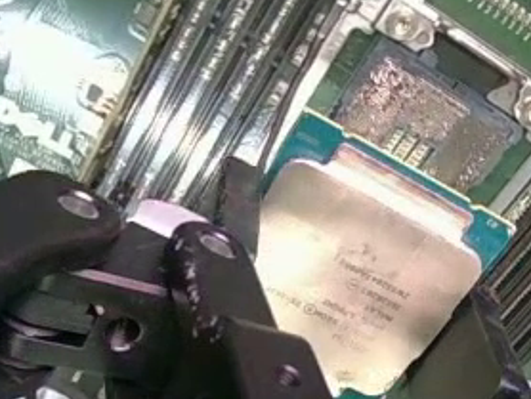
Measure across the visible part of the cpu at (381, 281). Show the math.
True size ≈ 4.1 cm
Opposite edges: (262, 211), (446, 320)
Size in pixels = √((446 - 262)² + (320 - 211)²) = 214 px
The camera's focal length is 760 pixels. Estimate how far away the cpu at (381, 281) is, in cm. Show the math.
Depth = focal length · true size / size in pixels = 760 · 4.1 / 214 = 14.6 cm
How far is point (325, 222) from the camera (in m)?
0.135
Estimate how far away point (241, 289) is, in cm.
10.4
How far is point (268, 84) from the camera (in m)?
0.222
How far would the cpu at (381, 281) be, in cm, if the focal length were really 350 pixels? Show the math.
Depth = focal length · true size / size in pixels = 350 · 4.1 / 214 = 6.7 cm
